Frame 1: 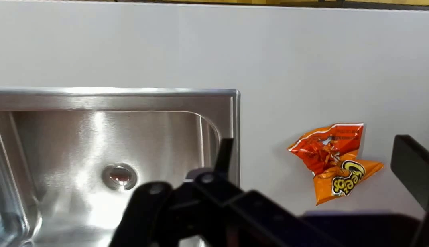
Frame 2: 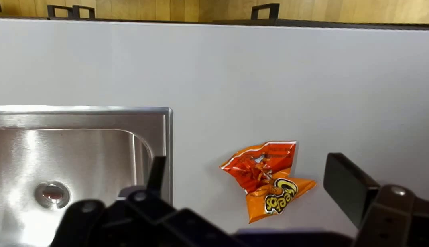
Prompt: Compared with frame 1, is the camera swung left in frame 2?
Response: no

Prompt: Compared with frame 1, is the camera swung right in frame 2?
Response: yes

